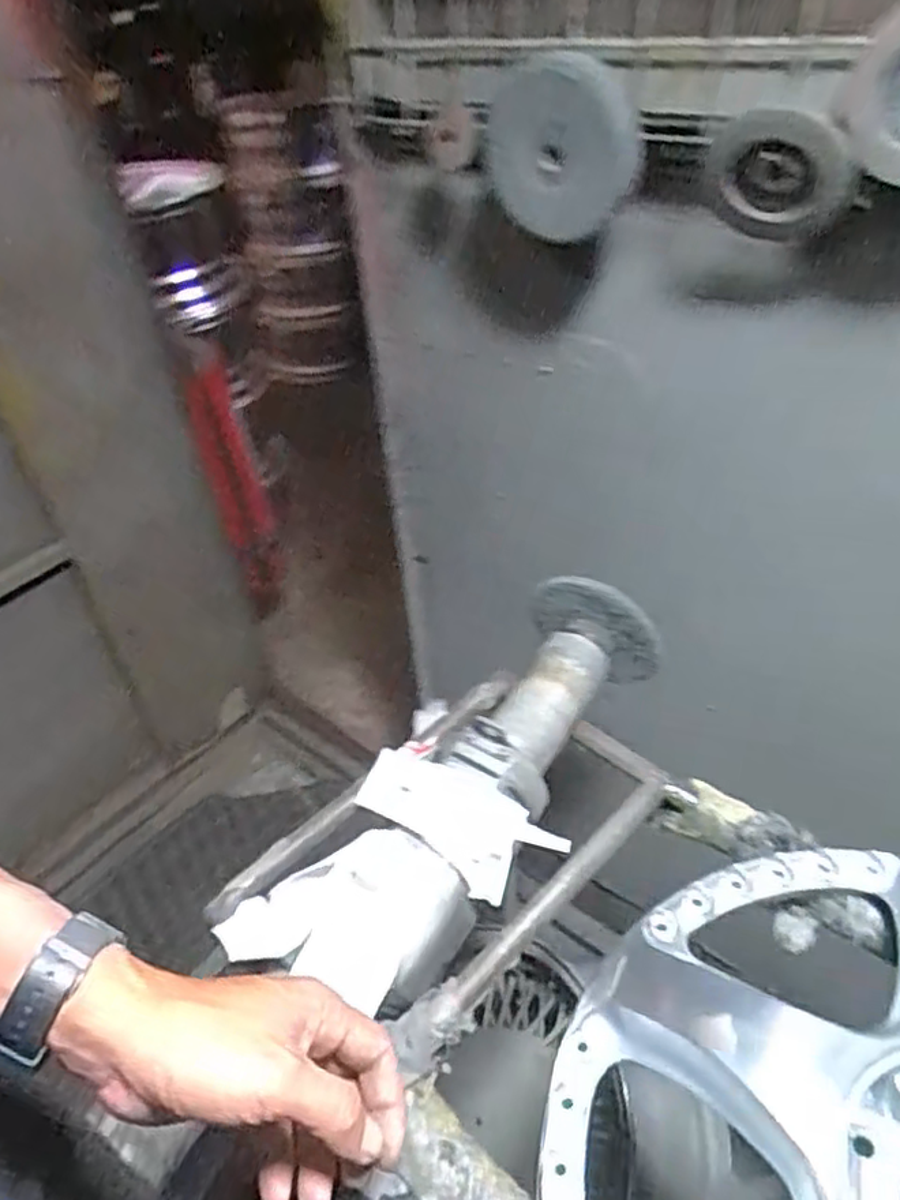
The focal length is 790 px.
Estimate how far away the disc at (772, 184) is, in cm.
54.3
